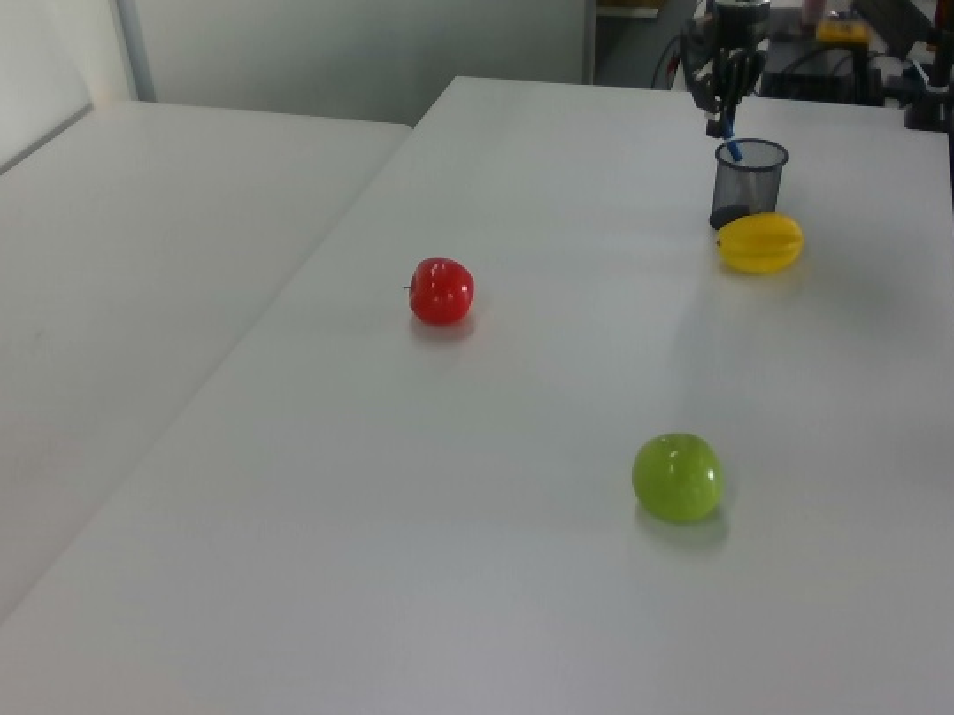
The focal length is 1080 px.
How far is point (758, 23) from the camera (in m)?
1.289
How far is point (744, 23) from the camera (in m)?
1.284
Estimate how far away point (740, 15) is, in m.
1.278
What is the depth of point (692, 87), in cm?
134.0
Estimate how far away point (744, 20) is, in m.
1.281
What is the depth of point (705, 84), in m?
1.319
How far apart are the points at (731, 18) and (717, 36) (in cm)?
2.8
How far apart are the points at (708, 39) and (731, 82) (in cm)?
6.4
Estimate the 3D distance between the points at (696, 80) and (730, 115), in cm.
10.0
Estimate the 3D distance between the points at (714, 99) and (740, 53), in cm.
6.4
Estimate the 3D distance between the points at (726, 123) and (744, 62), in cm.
8.8
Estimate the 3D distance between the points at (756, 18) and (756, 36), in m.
0.023
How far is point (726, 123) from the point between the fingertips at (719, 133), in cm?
1.6
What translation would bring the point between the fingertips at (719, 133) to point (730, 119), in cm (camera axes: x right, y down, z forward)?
1.0, -1.6, -1.2
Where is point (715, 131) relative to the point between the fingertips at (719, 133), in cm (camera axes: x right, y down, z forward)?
-1.0, 0.2, -2.0
